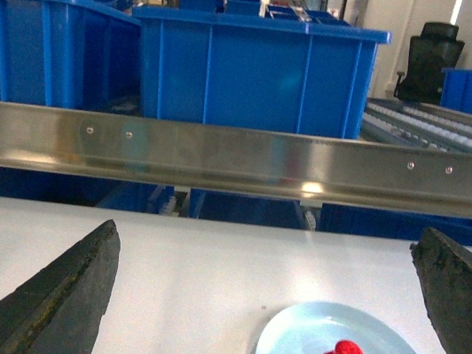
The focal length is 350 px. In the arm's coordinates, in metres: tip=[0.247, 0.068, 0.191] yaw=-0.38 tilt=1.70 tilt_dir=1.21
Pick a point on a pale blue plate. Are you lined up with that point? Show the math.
Pale blue plate: at (306, 330)
Where the gripper would land if it went straight down: below the image
Error right in the image ≈ 0.098 m
Error up in the image ≈ 0.217 m
Image right, in the arm's axes = (cos(yaw), sin(yaw)) = (cos(-0.38), sin(-0.38)) = (0.929, -0.371)
Image up, in the arm's axes = (-sin(yaw), cos(yaw)) = (0.371, 0.929)
Move = error right × image right + error up × image up = 0.098 × (0.929, -0.371) + 0.217 × (0.371, 0.929) = (0.172, 0.165) m
Target = tip + move = (0.247, 0.068) + (0.172, 0.165) = (0.419, 0.233) m
Length of the move = √(0.172² + 0.165²) = 0.238 m
Lined up (within 0.02 m)? 0.238 ≥ 0.02, so no
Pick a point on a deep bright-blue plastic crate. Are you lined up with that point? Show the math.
Deep bright-blue plastic crate: at (224, 70)
Where the gripper would land if it went straight down: below the image
Error right in the image ≈ -0.028 m
Error up in the image ≈ 0.407 m
Image right, in the arm's axes = (cos(yaw), sin(yaw)) = (cos(-0.38), sin(-0.38)) = (0.929, -0.371)
Image up, in the arm's axes = (-sin(yaw), cos(yaw)) = (0.371, 0.929)
Move = error right × image right + error up × image up = -0.028 × (0.929, -0.371) + 0.407 × (0.371, 0.929) = (0.125, 0.388) m
Target = tip + move = (0.247, 0.068) + (0.125, 0.388) = (0.372, 0.456) m
Length of the move = √(0.125² + 0.388²) = 0.408 m
Lined up (within 0.02 m)? 0.408 ≥ 0.02, so no
